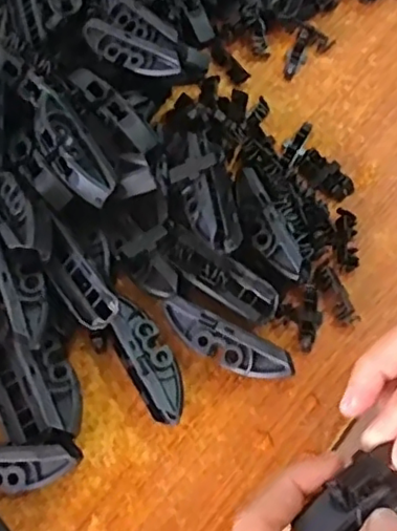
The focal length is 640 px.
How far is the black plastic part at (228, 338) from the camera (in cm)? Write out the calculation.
Endpoints: (162, 305), (294, 372)
Real span ~ 7.3 cm
Span in pixels = sqrt((294 - 162)**2 + (372 - 305)**2) = 148 px
Distance = focal length * real span / span in pixels = 640 * 7.3 / 148 = 31.6 cm
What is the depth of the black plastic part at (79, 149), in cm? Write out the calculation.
Endpoints: (38, 101), (107, 200)
Real span ~ 6.4 cm
Span in pixels = sqrt((107 - 38)**2 + (200 - 101)**2) = 121 px
Distance = focal length * real span / span in pixels = 640 * 6.4 / 121 = 33.9 cm
